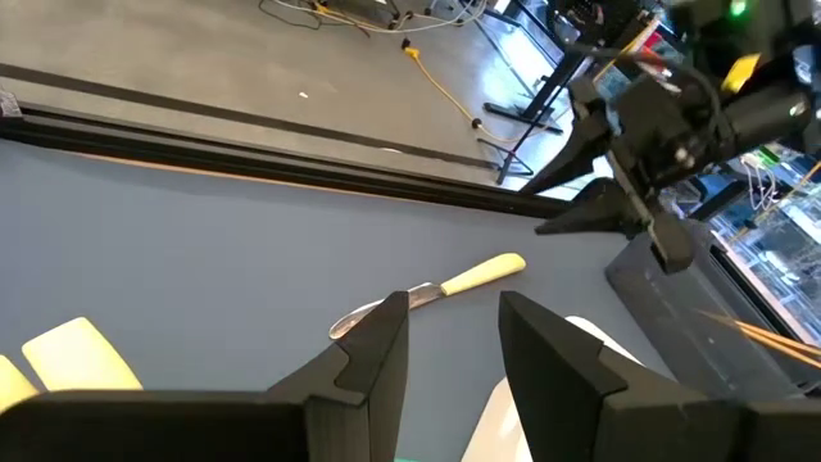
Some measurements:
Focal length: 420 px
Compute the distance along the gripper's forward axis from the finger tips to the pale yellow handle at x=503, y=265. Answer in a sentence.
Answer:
Depth-wise, along the approach, the pale yellow handle at x=503, y=265 lies in front of the fingers by 26.1 centimetres.
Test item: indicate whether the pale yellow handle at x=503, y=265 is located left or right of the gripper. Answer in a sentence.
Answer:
To line up with the pale yellow handle at x=503, y=265, the gripper must shift right.
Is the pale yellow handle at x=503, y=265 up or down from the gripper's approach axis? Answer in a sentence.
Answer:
In the gripper frame, pointing straight at the pale yellow handle at x=503, y=265 requires the gripper to move down.
